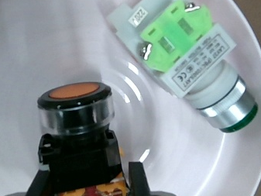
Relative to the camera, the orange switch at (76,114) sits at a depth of 12 centimetres.
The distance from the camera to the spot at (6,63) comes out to 14 centimetres.
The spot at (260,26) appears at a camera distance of 17 centimetres.
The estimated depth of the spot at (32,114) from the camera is 15 centimetres.
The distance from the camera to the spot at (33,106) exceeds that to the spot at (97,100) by 2 centimetres.
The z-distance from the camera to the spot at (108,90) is 13 centimetres.
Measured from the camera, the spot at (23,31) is 14 centimetres away.
